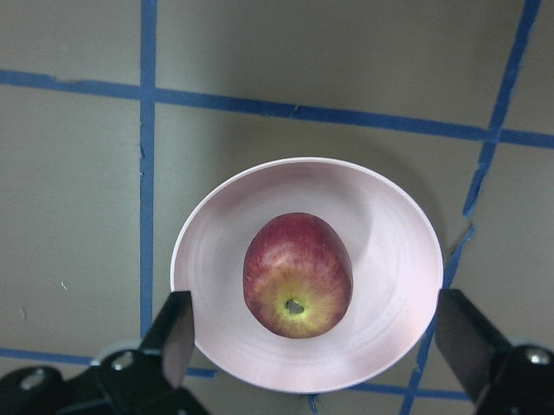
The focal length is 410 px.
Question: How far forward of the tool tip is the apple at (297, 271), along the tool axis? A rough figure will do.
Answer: about 8 cm

